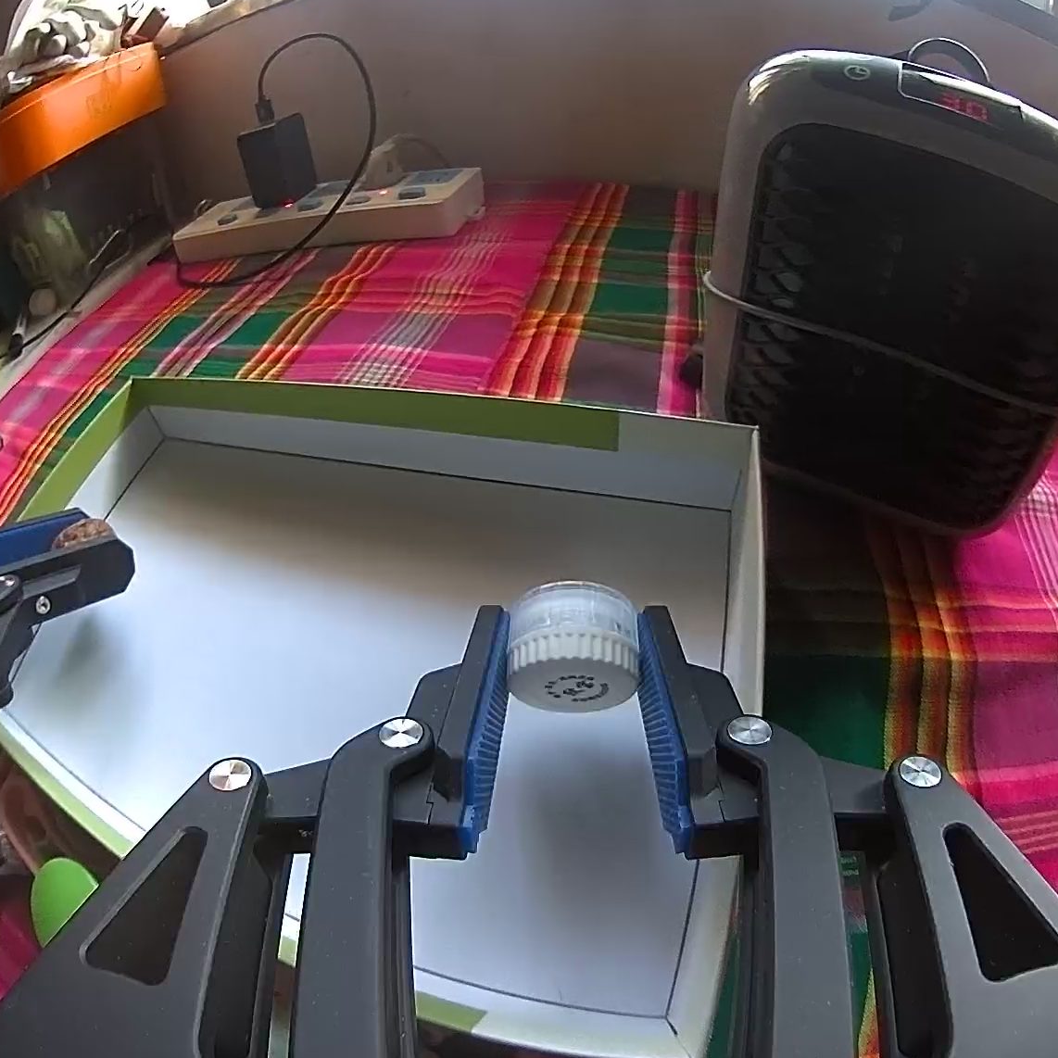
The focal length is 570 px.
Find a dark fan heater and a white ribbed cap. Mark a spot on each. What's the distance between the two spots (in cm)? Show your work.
Dark fan heater: pixel (924, 277), depth ≈ 10.9 cm
White ribbed cap: pixel (572, 659), depth ≈ 9.9 cm
Gap in the image plane ≈ 11.5 cm
Depth gap = 10.9 - 9.9 = 1.0 cm
Total distance = √(gap in the image plane² + depth gap²) = √(11.5² + 1.0²) = 11.5 cm
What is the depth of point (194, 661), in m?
0.14
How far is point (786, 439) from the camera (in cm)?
15.7
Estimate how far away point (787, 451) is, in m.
0.16
